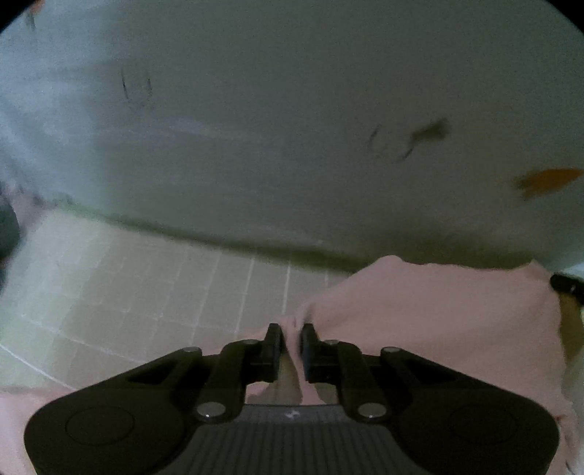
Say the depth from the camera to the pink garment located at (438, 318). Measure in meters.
0.164
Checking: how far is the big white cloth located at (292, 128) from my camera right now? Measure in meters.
0.162
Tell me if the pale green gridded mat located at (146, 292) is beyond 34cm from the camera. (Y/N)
N.
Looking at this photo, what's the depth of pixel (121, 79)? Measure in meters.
0.140
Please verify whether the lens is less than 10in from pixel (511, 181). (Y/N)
Y.
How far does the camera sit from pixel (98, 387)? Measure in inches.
2.2
